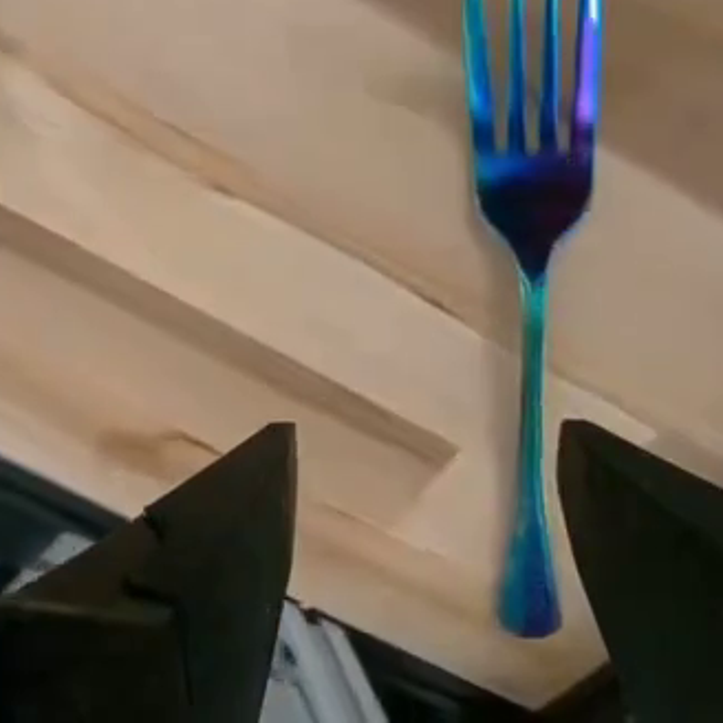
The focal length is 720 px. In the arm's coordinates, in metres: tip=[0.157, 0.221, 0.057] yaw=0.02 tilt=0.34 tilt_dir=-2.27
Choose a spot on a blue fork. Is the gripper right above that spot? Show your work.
Blue fork: pixel (534, 261)
Where the gripper would land: (482, 232)
Offset right in the image ≈ 0.012 m
Offset up in the image ≈ -0.005 m
Image right, in the arm's axes = (cos(yaw), sin(yaw)) = (cos(0.02), sin(0.02)) = (1.000, 0.020)
Image up, in the arm's axes = (-sin(yaw), cos(yaw)) = (-0.020, 1.000)
Move = offset right · image right + offset up · image up = 0.012 · (1.000, 0.020) + (-0.005) · (-0.020, 1.000) = (0.012, -0.005) m
New position = tip + move = (0.157, 0.221) + (0.012, -0.005) = (0.169, 0.216) m
Length of the move = √(0.012² + (-0.005)²) = 0.013 m
Lined up (within 0.02 m)? 0.013 < 0.02, so yes
